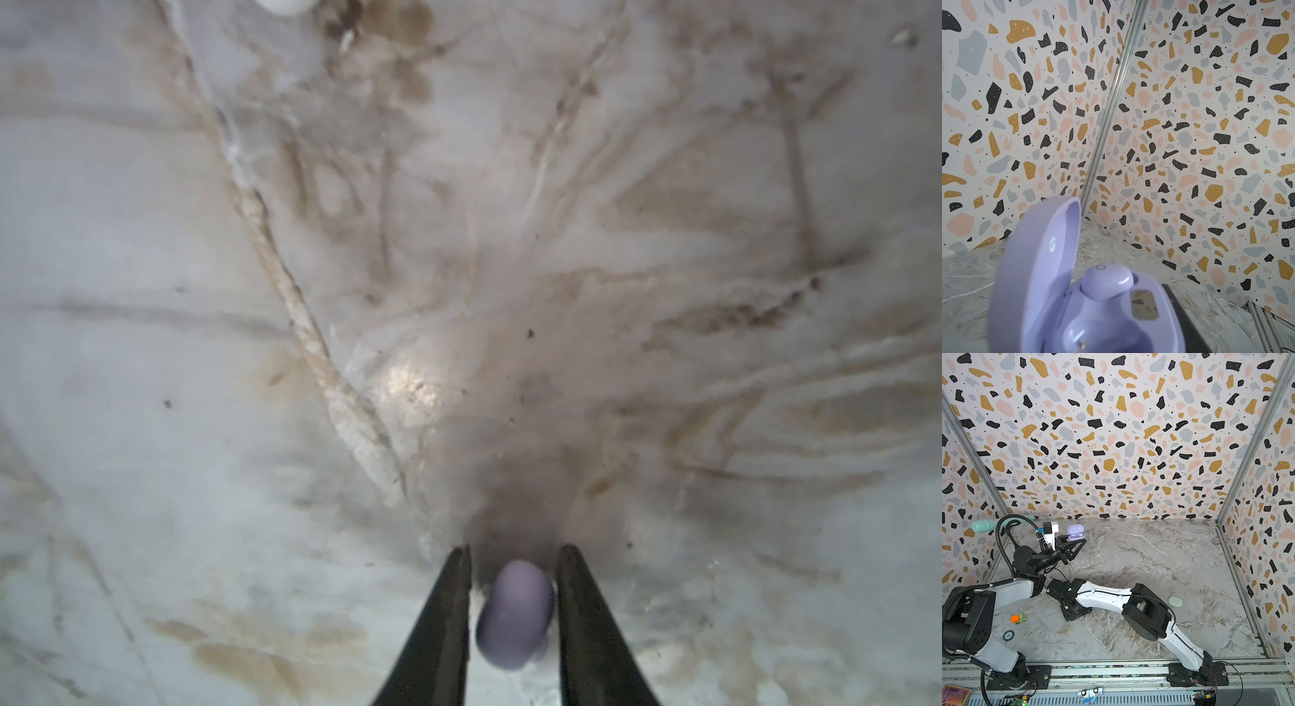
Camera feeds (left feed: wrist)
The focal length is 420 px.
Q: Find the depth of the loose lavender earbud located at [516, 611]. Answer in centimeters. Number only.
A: 8.6
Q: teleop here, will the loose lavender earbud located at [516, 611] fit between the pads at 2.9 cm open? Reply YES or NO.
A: YES
